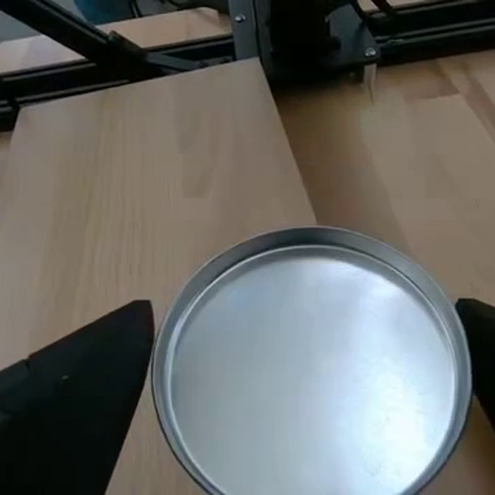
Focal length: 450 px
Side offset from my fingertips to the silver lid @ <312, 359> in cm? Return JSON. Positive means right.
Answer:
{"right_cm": -0.2}
